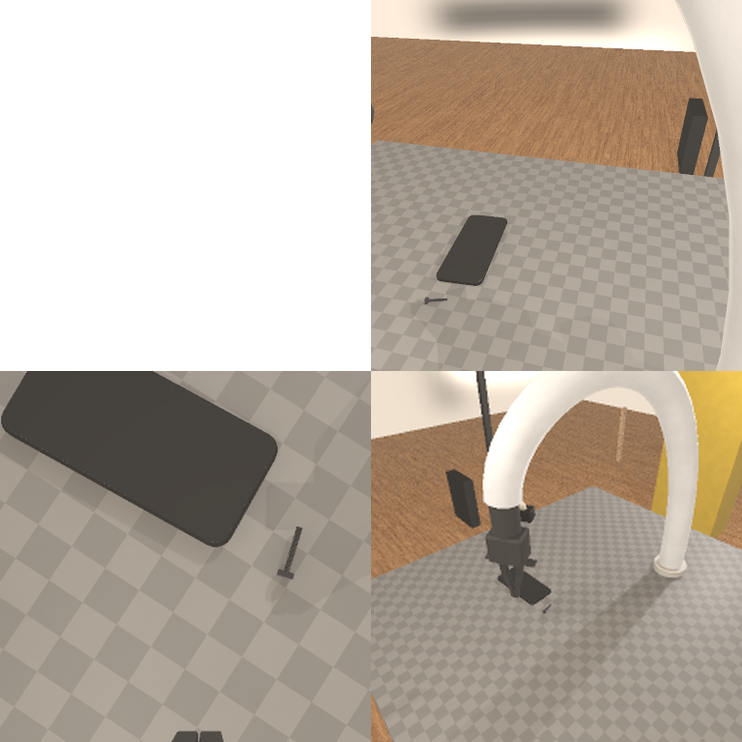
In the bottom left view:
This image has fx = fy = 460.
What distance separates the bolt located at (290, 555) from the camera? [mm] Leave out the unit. 256
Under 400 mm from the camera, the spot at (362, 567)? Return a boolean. true
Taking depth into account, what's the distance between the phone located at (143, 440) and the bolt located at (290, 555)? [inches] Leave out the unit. 4.2
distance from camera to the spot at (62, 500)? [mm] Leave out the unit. 279
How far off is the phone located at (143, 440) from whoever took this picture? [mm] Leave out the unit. 268
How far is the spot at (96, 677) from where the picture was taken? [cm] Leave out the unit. 26.9
